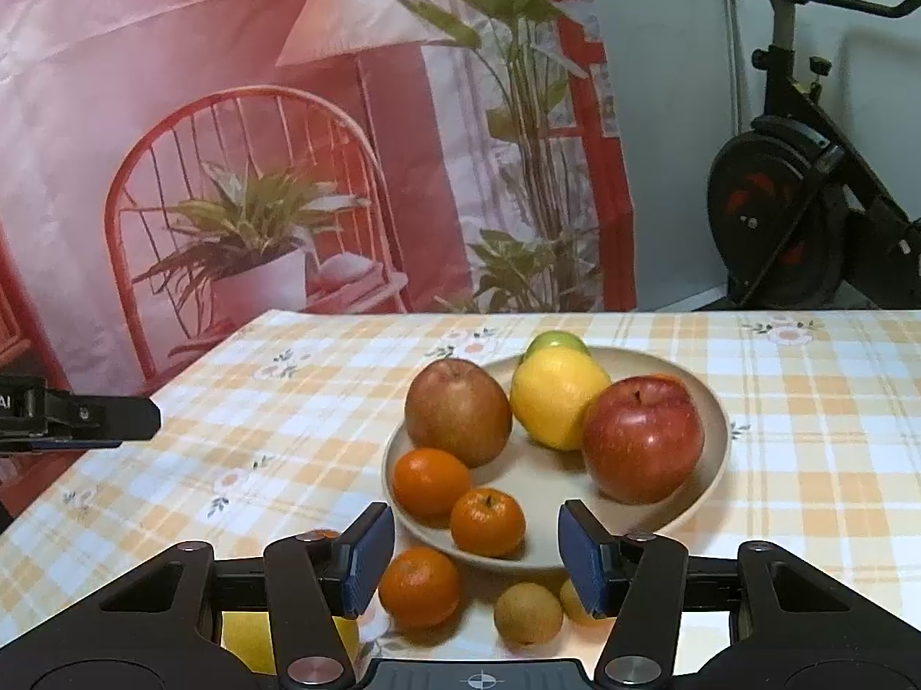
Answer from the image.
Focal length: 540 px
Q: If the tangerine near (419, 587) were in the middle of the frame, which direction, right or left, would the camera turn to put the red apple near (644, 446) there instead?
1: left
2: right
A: 2
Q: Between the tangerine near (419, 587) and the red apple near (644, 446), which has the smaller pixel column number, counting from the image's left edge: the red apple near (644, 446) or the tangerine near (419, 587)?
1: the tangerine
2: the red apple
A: 1
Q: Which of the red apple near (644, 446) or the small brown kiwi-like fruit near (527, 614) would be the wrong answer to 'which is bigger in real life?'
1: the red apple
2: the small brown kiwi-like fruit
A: 2
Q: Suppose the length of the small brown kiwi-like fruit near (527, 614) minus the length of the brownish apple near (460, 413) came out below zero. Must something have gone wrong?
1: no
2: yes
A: 1
